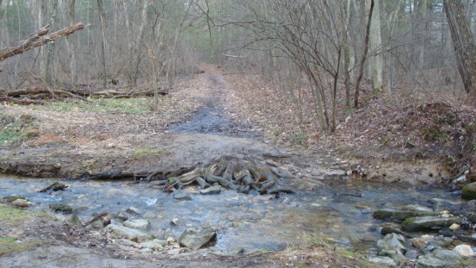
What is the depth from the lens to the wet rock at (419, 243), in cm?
559.4
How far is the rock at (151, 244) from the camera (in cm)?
554.7
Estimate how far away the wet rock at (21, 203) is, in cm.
721.5
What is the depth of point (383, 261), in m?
4.824
